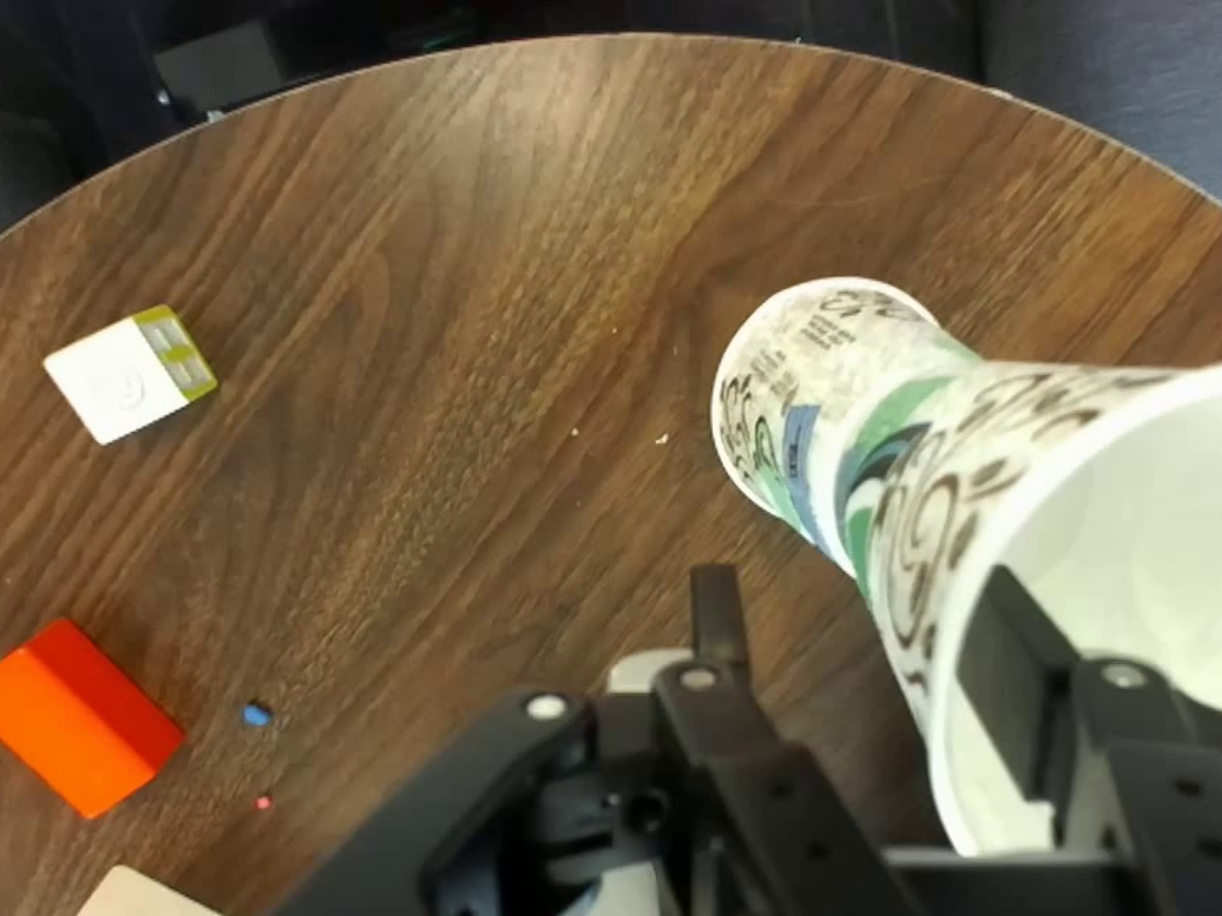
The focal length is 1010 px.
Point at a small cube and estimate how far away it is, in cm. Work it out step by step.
Location: (129, 375)
Edge pixels: (108, 327), (153, 421)
Apparent size = sqrt((153 - 108)**2 + (421 - 327)**2) = 104 px
Real size ~ 3.0 cm
Depth = focal length * real size / apparent size = 1010 * 3.0 / 104 = 29.1 cm
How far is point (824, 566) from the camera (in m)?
0.370
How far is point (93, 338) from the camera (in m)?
0.299
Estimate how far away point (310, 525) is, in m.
0.349
